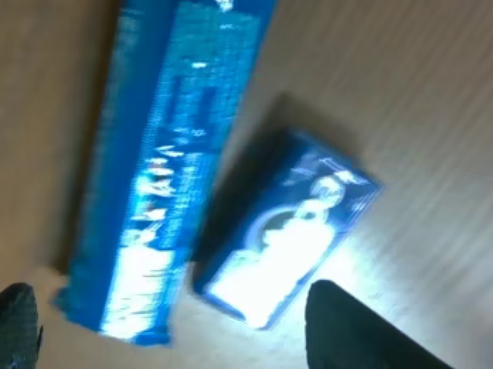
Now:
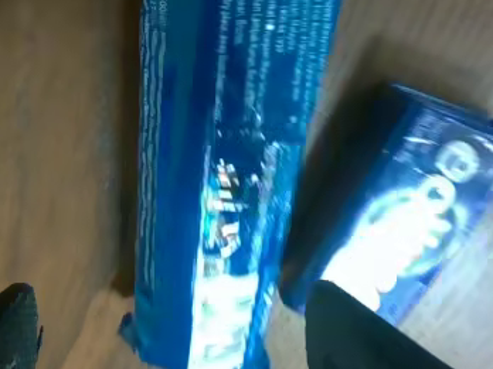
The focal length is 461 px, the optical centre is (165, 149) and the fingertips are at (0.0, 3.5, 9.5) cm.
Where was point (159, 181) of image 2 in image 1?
[107, 168]
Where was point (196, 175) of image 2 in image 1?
[136, 164]
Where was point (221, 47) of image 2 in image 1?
[166, 76]
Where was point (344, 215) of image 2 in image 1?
[243, 223]
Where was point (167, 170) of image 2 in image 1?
[114, 159]
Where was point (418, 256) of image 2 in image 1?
[295, 263]
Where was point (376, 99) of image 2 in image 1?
[279, 140]
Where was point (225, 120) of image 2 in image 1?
[163, 127]
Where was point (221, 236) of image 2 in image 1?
[146, 218]
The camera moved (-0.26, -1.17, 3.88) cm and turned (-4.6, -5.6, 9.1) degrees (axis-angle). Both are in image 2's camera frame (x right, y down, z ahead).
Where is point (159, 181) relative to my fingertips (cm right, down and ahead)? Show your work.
Same point in image 1: (107, 168)
Lens distortion: small
With the camera's turn undone = (107, 168) rotated by (4.6, 5.6, -9.1) degrees = (153, 136)
Disparity in y = 136 − 181 = -45 px
Pixels from centre = 136 − 149 = -13 px
Depth = (focal length × move down − pixels from centre × move ahead) / disparity = (461 × (-1.17) − (-13) × 3.88) / (-45) = (-539.37 − (-50.44)) / (-45) = -488.93 / (-45) = 10.9 cm
Right of the camera = (x − centre x) × depth / focal length = (159 − 165) × 10.9 / 461 = -0.1 cm
Down from the camera = (y − centre y) × depth / focal length = (181 − 149) × 10.9 / 461 = 0.8 cm
Offset = (right, down, depth) − fingertips = (-0.1, 0.8, 10.9) − (0.0, 3.5, 9.5) = (-0.1, -2.7, 1.4) cm
Between the fingers? no
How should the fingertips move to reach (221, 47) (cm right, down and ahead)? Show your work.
Same point in image 1: (166, 76)
Lens distortion: small
With the camera's turn undone = (166, 76) rotated by (4.6, 5.6, -9.1) degrees = (197, 34)
Disparity in x = 197 − 221 = -24 px
Pixels from centre = 197 − 165 = 32 px
Depth = (focal length × move right − pixels from centre × move ahead) / disparity = (461 × (-0.26) − 32 × 3.88) / (-24) = (-119.86 − 124.16) / (-24) = -244.02 / (-24) = 10.2 cm
Right of the camera = (x − centre x) × depth / focal length = (221 − 165) × 10.2 / 461 = 1.2 cm
Down from the camera = (y − centre y) × depth / focal length = (47 − 149) × 10.2 / 461 = -2.3 cm
Offset = (right, down, depth) − fingertips = (1.2, -2.3, 10.2) − (0.0, 3.5, 9.5) = (1.2, -5.8, 0.7) cm
Between the fingers? no
